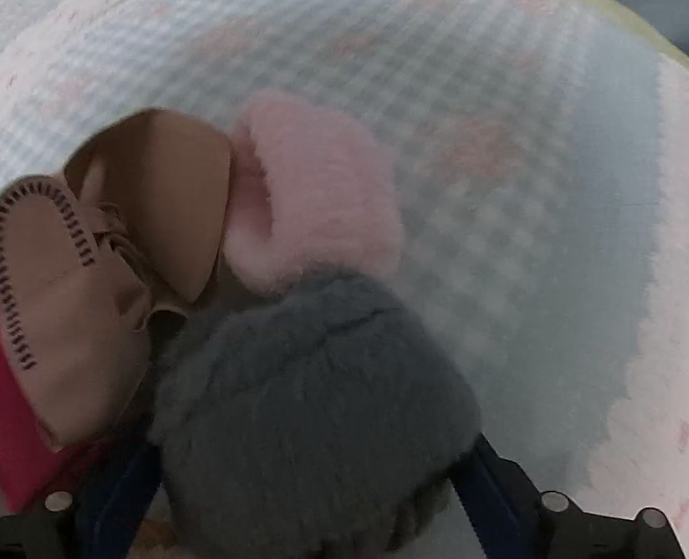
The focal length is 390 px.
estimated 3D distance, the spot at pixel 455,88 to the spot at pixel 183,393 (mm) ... 180
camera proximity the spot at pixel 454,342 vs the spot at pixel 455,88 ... spot at pixel 454,342
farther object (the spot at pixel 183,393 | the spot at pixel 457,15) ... spot at pixel 457,15
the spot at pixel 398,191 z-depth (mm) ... 149
